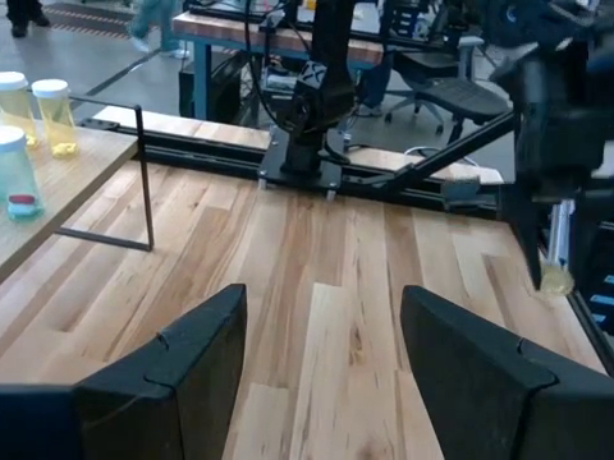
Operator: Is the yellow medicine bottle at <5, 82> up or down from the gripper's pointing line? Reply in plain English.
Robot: In the gripper's frame, the vertical direction toward the yellow medicine bottle at <5, 82> is up.
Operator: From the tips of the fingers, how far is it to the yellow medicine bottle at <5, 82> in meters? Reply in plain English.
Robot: The yellow medicine bottle at <5, 82> is located 0.360m from the end effector's fingertips.
